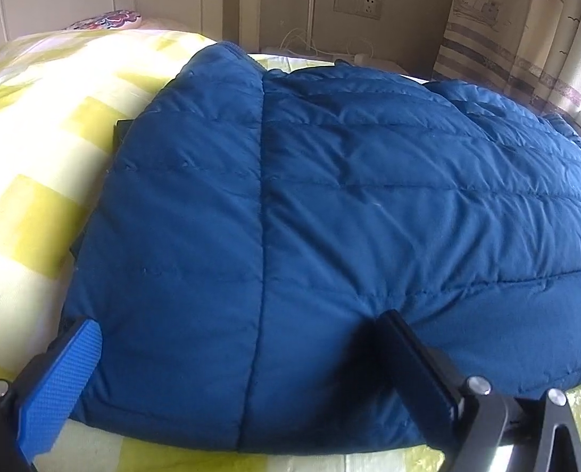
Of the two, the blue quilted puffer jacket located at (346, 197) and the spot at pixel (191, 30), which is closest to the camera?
the blue quilted puffer jacket located at (346, 197)
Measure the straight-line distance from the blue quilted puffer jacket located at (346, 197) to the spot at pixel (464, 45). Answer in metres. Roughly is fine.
about 0.98 m
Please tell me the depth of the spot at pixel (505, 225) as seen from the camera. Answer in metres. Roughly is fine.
about 0.13 m
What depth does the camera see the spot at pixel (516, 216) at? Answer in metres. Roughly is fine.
about 0.14 m
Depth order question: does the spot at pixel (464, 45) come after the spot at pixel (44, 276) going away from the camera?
yep
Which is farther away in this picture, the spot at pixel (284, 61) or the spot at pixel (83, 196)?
the spot at pixel (284, 61)
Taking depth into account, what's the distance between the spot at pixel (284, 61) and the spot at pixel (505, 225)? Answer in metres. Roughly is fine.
about 0.39 m
